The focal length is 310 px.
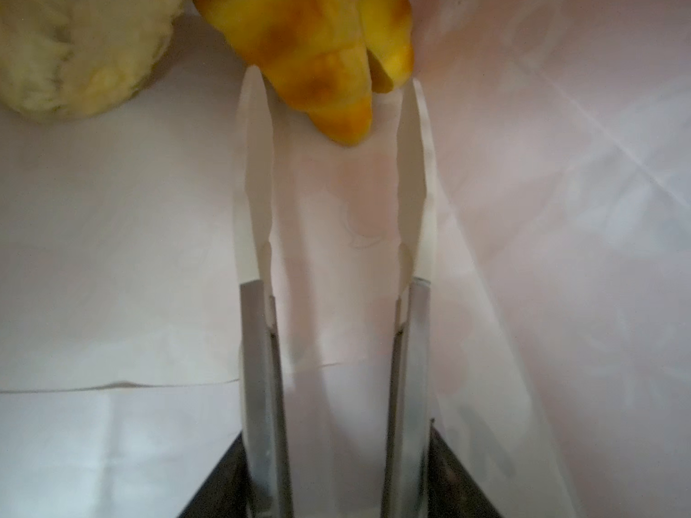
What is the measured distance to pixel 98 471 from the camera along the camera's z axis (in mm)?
139

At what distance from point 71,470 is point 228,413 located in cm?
6.9

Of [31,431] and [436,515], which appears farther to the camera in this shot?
[31,431]

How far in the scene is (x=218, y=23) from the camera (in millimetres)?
148

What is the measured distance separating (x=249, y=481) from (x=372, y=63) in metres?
0.216

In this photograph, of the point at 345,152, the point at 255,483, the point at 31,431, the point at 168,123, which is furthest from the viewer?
the point at 345,152

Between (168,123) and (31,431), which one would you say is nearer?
(31,431)

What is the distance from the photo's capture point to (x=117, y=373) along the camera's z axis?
0.147 meters

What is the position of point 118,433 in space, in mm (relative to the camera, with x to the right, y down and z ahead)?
(-109, 78, 143)

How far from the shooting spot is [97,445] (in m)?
0.140

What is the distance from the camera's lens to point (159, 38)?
0.148 m

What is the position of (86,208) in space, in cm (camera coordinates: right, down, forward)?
(-13.4, -2.5, 15.5)

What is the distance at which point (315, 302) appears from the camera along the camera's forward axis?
0.601 ft

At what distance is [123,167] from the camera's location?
164 mm

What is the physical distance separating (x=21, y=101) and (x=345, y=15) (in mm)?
161

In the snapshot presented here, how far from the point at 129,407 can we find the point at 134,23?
0.167 meters

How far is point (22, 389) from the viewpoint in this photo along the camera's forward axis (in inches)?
5.32

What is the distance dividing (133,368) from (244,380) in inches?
4.13

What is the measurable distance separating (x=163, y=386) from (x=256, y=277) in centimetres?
10.4

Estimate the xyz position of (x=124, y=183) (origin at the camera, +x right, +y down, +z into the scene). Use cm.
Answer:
(-11.9, -3.8, 16.3)

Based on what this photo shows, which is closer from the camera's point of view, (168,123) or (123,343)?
(123,343)

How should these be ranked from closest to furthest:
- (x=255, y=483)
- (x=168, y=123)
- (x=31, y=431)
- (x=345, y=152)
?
(x=255, y=483) < (x=31, y=431) < (x=168, y=123) < (x=345, y=152)

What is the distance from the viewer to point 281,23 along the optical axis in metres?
0.146
